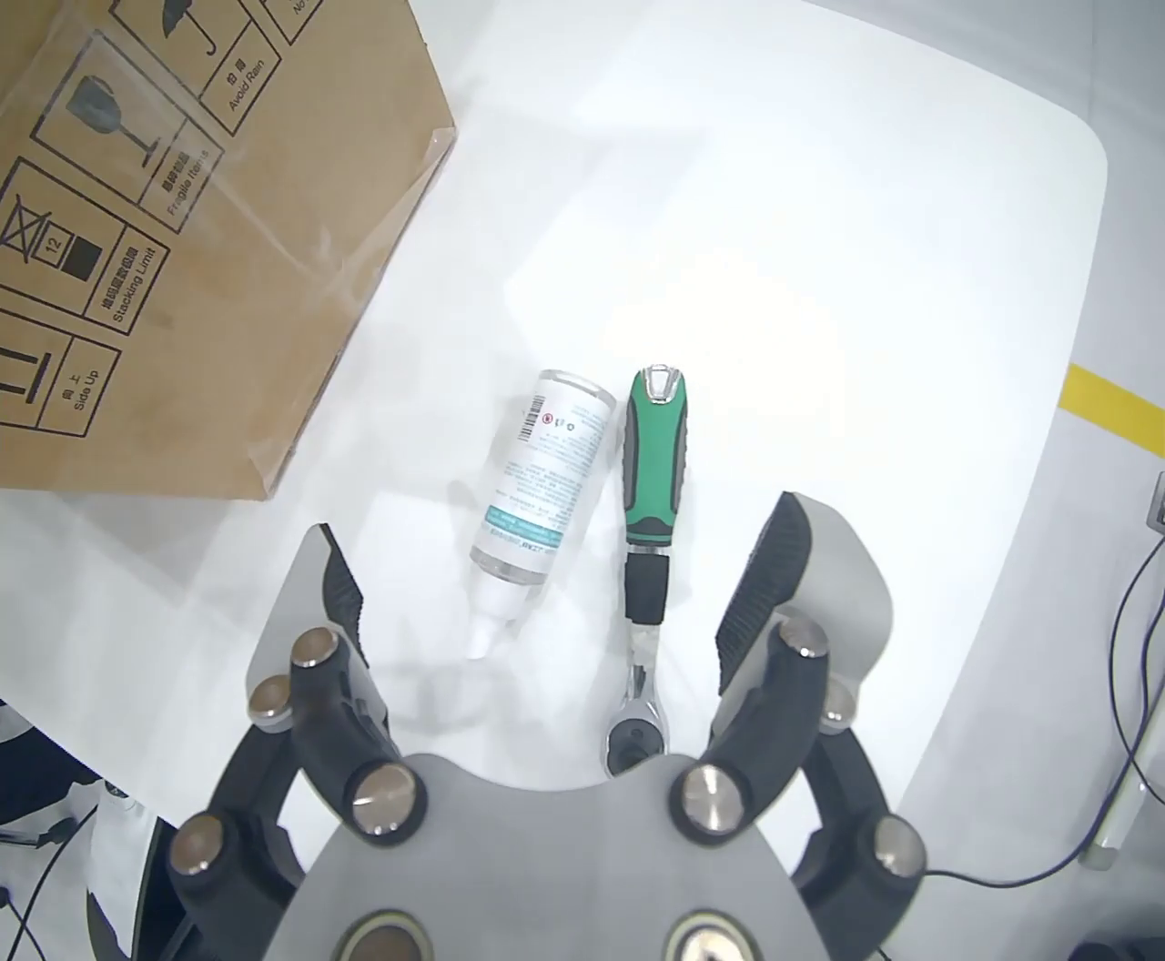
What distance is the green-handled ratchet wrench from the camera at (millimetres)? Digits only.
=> 199
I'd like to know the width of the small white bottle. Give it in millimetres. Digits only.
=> 37
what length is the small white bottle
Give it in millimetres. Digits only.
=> 139
